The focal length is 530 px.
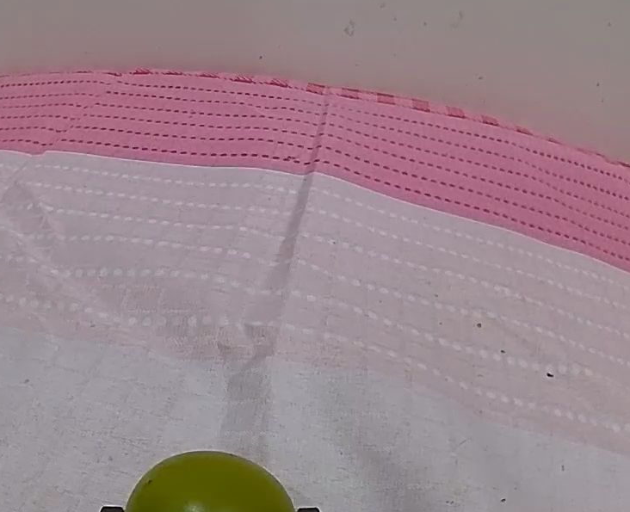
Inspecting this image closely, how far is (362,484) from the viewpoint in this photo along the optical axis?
131 millimetres

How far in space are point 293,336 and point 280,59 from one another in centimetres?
26.8

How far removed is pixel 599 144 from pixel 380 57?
18.7 centimetres

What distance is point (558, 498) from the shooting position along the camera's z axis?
0.456ft

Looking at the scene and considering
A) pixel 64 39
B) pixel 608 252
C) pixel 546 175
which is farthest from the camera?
pixel 64 39

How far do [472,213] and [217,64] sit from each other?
223 millimetres

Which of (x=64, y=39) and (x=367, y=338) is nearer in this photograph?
(x=367, y=338)

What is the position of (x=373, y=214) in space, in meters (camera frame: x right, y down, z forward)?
(0.027, -0.020, 0.246)

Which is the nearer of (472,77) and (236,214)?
(236,214)

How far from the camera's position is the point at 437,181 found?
28.9cm

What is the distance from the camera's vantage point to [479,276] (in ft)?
0.725

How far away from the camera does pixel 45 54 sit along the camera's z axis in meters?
0.371

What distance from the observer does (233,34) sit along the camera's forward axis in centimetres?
36.6

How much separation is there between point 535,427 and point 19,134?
1.017 ft

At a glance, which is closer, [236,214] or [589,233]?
[236,214]

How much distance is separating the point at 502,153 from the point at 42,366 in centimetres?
30.4

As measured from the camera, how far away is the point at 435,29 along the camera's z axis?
13.97 inches

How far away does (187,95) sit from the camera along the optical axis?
0.345m

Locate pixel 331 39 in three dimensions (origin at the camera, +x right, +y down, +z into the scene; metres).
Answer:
(0.018, -0.159, 0.365)

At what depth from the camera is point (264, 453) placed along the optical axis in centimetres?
13.5

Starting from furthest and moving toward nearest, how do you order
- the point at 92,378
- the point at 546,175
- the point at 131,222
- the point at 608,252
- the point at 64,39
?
the point at 64,39
the point at 546,175
the point at 608,252
the point at 131,222
the point at 92,378

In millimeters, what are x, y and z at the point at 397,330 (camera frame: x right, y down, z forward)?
(29, 25, 184)

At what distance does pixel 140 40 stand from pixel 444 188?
0.249 meters
